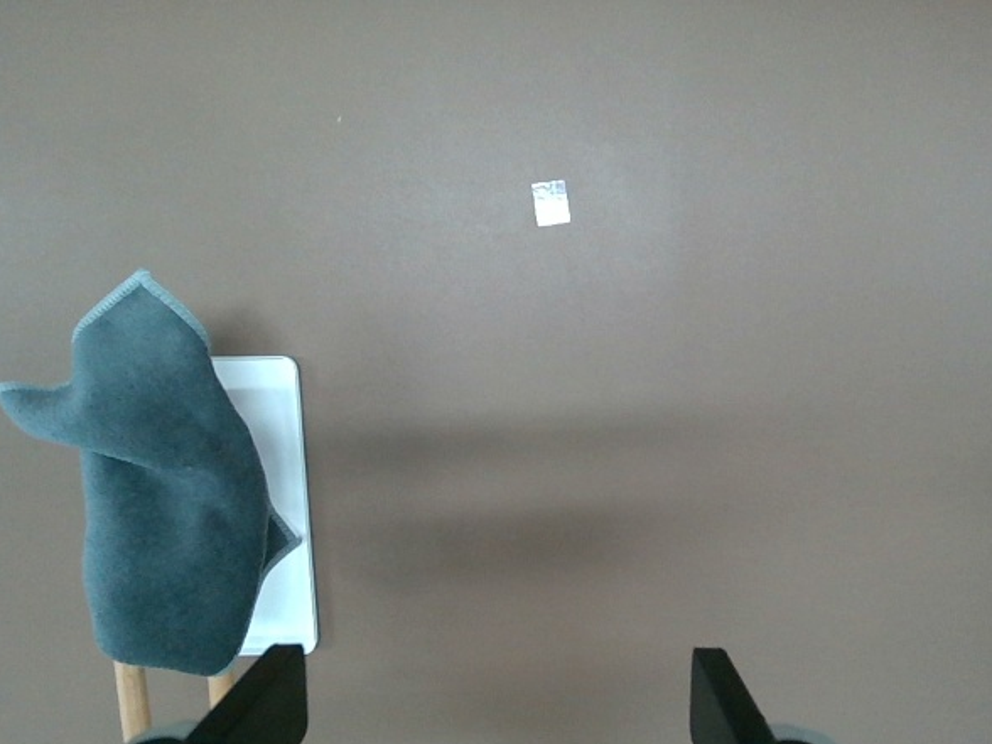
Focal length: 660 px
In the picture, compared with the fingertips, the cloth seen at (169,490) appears higher.
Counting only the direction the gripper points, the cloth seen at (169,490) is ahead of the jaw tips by 18.3 centimetres.
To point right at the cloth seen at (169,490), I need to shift 19.0 centimetres to the left and 0.5 centimetres up.
